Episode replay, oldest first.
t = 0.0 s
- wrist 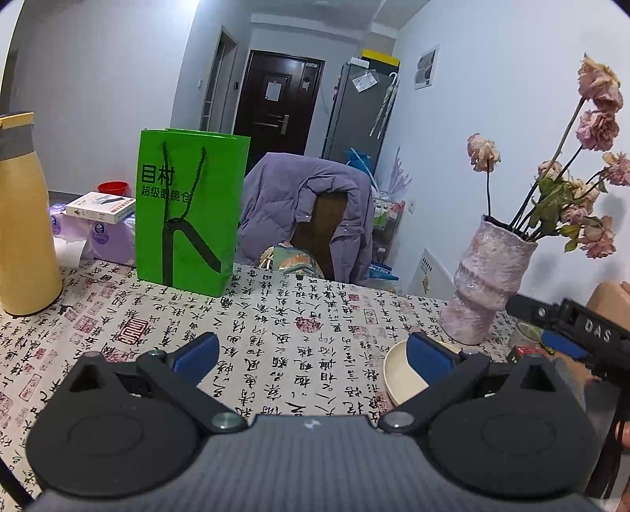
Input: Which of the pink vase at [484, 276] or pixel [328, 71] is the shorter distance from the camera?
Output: The pink vase at [484, 276].
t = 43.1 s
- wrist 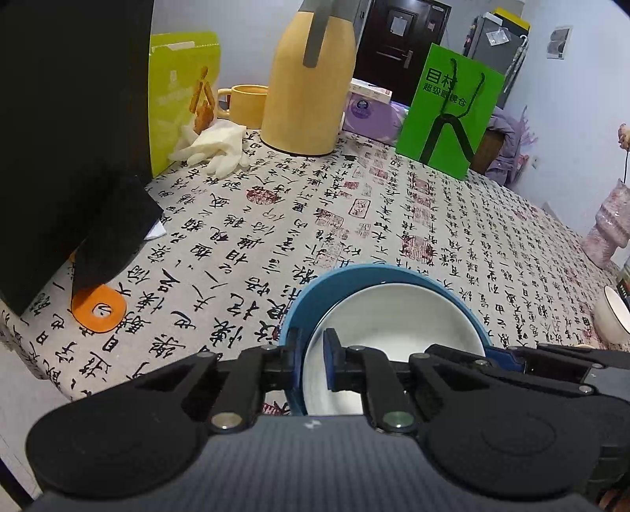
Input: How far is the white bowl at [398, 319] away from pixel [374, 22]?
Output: ~5.025 m.
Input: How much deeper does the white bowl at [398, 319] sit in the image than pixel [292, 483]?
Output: ~0.140 m.
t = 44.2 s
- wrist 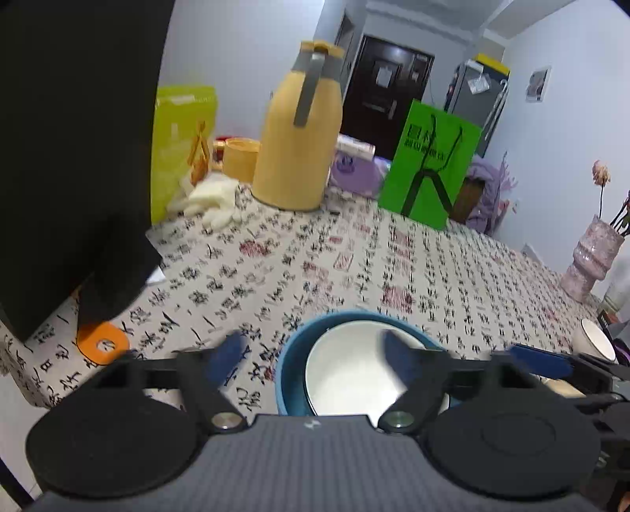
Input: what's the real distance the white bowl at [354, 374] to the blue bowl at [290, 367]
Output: ~0.070 m.
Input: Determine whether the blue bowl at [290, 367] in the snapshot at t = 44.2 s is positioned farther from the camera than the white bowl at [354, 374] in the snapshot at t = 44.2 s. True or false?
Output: False.
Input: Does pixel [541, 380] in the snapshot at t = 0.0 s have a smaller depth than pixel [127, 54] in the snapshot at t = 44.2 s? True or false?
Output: True.
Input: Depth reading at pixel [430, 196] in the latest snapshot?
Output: ~0.649 m.
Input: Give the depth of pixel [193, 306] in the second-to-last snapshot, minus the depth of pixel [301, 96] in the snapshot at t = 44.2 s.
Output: -0.165 m.
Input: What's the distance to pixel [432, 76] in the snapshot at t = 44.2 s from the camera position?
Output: ~3.736 m.
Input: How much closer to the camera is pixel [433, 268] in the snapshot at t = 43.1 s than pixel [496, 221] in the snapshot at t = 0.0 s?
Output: 0.135 m.
